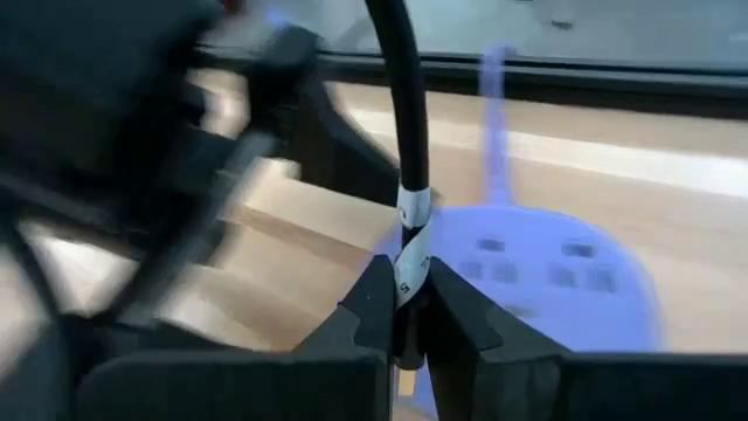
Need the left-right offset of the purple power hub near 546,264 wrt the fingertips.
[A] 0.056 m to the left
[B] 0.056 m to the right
[B]
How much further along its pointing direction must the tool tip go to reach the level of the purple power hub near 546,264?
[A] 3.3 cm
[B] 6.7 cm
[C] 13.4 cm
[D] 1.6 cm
[A]
